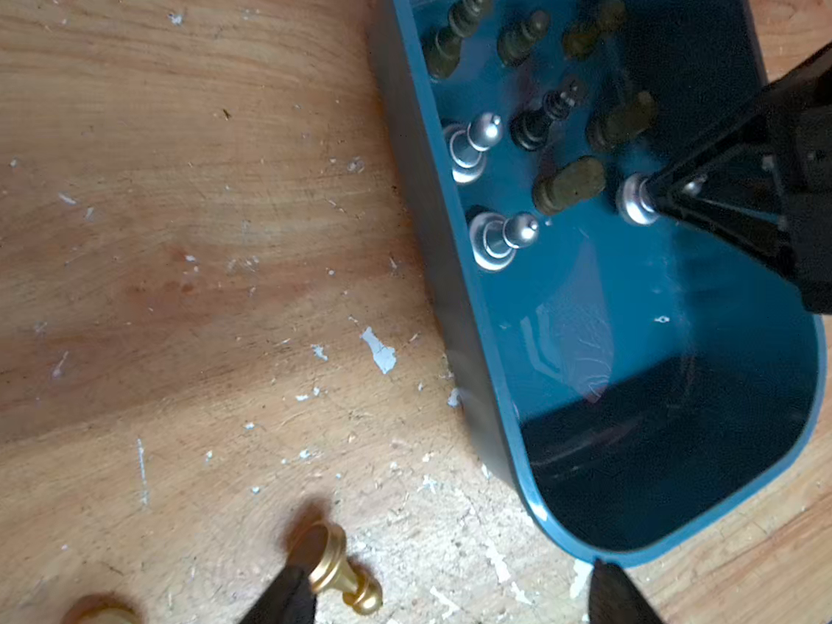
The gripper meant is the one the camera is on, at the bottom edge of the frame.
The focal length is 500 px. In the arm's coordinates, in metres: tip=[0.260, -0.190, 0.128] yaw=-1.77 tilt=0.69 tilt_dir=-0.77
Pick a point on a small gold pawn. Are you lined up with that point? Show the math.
Small gold pawn: pixel (320, 549)
Spot straight below the gripper: (330, 468)
Error right in the image ≈ -0.007 m
Error up in the image ≈ -0.023 m
Image right, in the arm's axes = (cos(yaw), sin(yaw)) = (cos(-1.77), sin(-1.77)) = (-0.198, -0.980)
Image up, in the arm's axes = (-sin(yaw), cos(yaw)) = (0.980, -0.198)
Move = error right × image right + error up × image up = -0.007 × (-0.198, -0.980) + (-0.023) × (0.980, -0.198) = (-0.021, 0.011) m
Target = tip + move = (0.260, -0.190) + (-0.021, 0.011) = (0.239, -0.179) m
Length of the move = √((-0.021)² + 0.011²) = 0.024 m
Lined up (within 0.02 m)? 0.024 ≥ 0.02, so no
